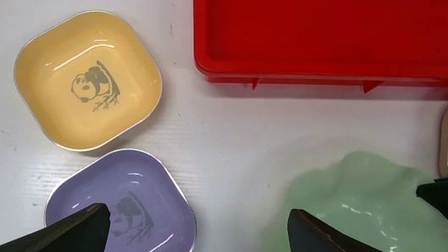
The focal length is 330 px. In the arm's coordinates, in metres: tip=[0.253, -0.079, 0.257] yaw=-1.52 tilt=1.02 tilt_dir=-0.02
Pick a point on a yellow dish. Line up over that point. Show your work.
Yellow dish: pixel (88, 79)
Going straight down, the gripper lands at: (183, 217)
Gap right in the image ≈ -0.116 m
Gap up in the image ≈ 0.162 m
Image right, in the arm's axes = (cos(yaw), sin(yaw)) = (cos(-1.52), sin(-1.52)) = (0.051, -0.999)
Image up, in the arm's axes = (-sin(yaw), cos(yaw)) = (0.999, 0.051)
Move = gap right × image right + gap up × image up = -0.116 × (0.051, -0.999) + 0.162 × (0.999, 0.051) = (0.156, 0.124) m
Target = tip + move = (0.253, -0.079) + (0.156, 0.124) = (0.409, 0.045) m
Distance to move = √(0.156² + 0.124²) = 0.199 m
Lined up before the move (within 0.02 m)? 0.199 ≥ 0.02, so no
